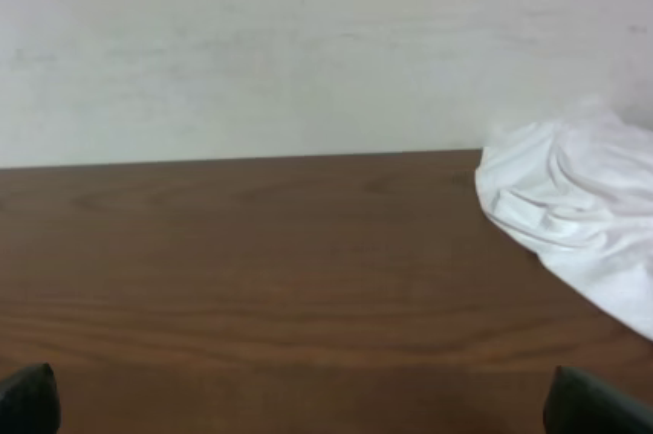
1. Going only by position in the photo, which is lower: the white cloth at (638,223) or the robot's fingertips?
the robot's fingertips
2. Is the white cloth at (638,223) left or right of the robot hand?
right
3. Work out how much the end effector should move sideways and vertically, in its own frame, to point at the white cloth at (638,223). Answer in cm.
25.1 cm to the right, then 8.2 cm down
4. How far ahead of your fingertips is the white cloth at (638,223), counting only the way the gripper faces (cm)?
about 26.5 cm
